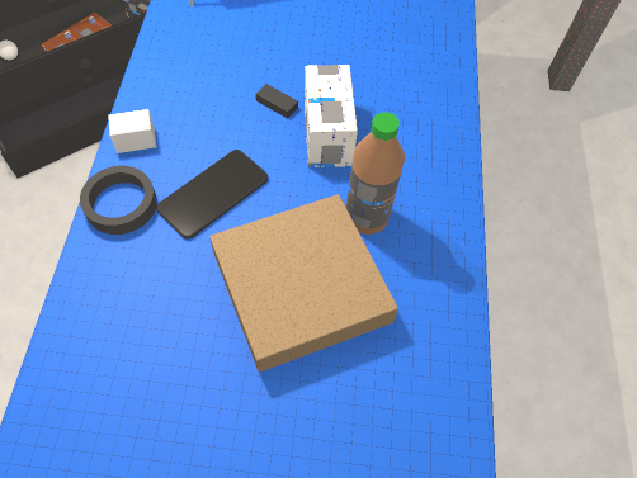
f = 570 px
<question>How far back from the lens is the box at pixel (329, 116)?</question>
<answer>0.803 m.</answer>
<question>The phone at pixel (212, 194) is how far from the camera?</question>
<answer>0.811 m.</answer>
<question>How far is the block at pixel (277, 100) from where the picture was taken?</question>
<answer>0.899 m.</answer>
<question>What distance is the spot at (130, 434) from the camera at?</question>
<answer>0.642 m.</answer>
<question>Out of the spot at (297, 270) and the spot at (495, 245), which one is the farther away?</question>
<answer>The spot at (495, 245).</answer>
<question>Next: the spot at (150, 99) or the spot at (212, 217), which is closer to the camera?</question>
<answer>The spot at (212, 217).</answer>
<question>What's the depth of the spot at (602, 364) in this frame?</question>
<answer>1.616 m.</answer>
